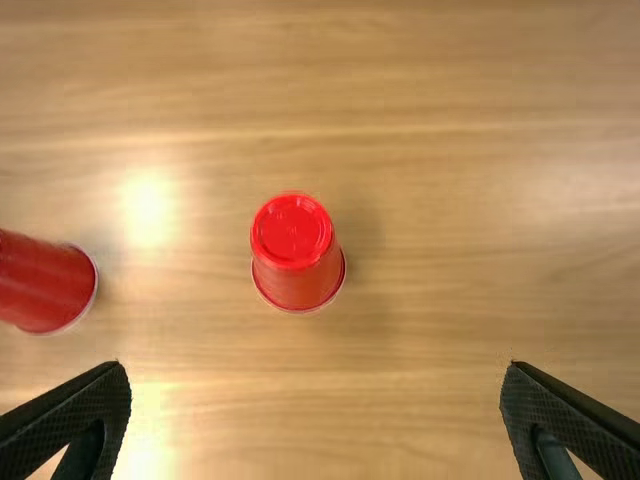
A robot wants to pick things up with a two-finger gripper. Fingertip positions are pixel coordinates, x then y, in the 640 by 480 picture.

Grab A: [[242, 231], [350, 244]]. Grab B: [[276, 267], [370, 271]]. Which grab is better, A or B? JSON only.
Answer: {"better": "A", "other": "finger_hits_object"}

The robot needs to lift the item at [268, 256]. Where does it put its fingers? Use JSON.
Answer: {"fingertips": [[244, 261], [346, 245]]}

